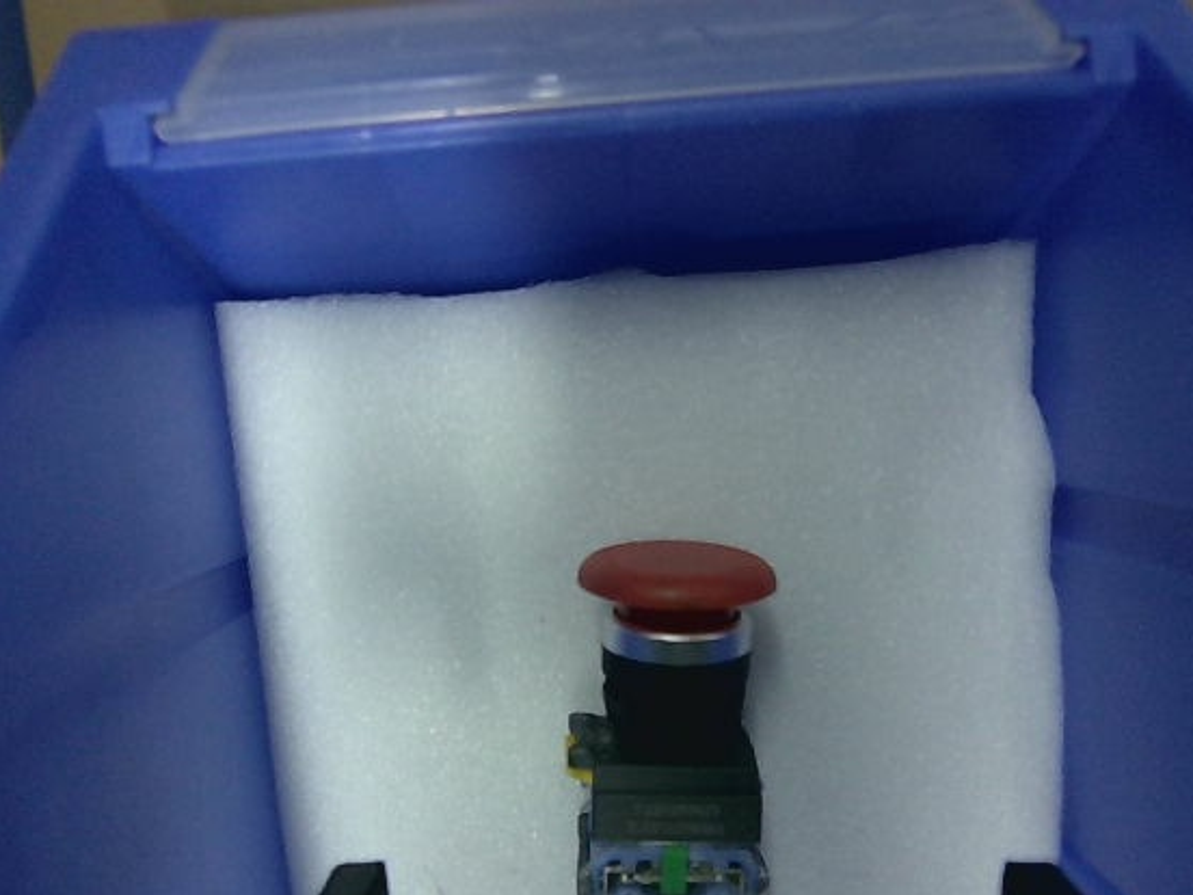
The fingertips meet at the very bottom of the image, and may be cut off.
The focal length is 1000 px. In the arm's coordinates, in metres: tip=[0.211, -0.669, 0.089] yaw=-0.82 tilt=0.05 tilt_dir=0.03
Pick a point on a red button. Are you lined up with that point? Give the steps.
Red button: at (666, 584)
Spot straight below the gripper: (688, 816)
Error right in the picture ≈ -0.004 m
Error up in the picture ≈ 0.044 m
Picture right, in the arm's axes = (cos(yaw), sin(yaw)) = (cos(-0.82), sin(-0.82)) = (0.682, -0.731)
Picture up, in the arm's axes = (-sin(yaw), cos(yaw)) = (0.731, 0.682)
Move = error right * picture right + error up * picture up = -0.004 * (0.682, -0.731) + 0.044 * (0.731, 0.682) = (0.029, 0.033) m
Target = tip + move = (0.211, -0.669) + (0.029, 0.033) = (0.240, -0.636) m
Length of the move = sqrt(0.029^2 + 0.033^2) = 0.044 m
Lined up (within 0.02 m)? 0.044 >= 0.02, so no
